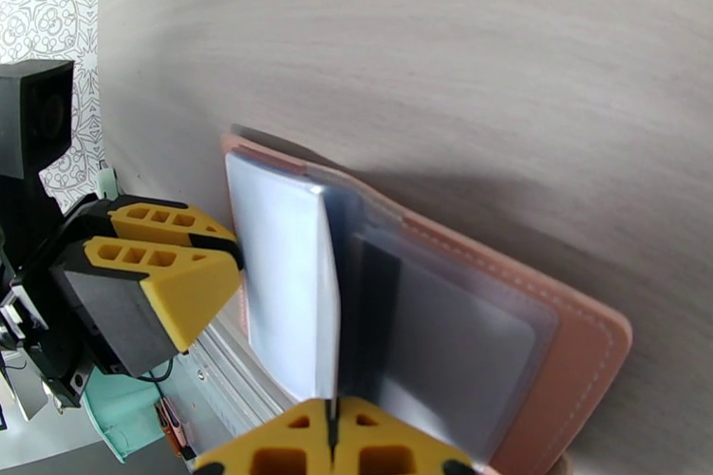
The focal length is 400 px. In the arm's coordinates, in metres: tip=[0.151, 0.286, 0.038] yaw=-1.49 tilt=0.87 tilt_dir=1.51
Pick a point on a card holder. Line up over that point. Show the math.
Card holder: pixel (508, 390)
Going straight down, the gripper lands at: (404, 380)
Gap right in the image ≈ 0.029 m
Gap up in the image ≈ 0.015 m (measured in the arm's xy plane; from this camera angle, the point appears below the landing spot)
Image right, in the arm's axes = (cos(yaw), sin(yaw)) = (cos(-1.49), sin(-1.49)) = (0.081, -0.997)
Image up, in the arm's axes = (-sin(yaw), cos(yaw)) = (0.997, 0.081)
Move = gap right × image right + gap up × image up = 0.029 × (0.081, -0.997) + 0.015 × (0.997, 0.081) = (0.017, -0.028) m
New position = tip + move = (0.151, 0.286) + (0.017, -0.028) = (0.168, 0.258) m
Distance to move = √(0.017² + (-0.028)²) = 0.033 m
Lined up already (within 0.02 m)? 0.033 ≥ 0.02, so no
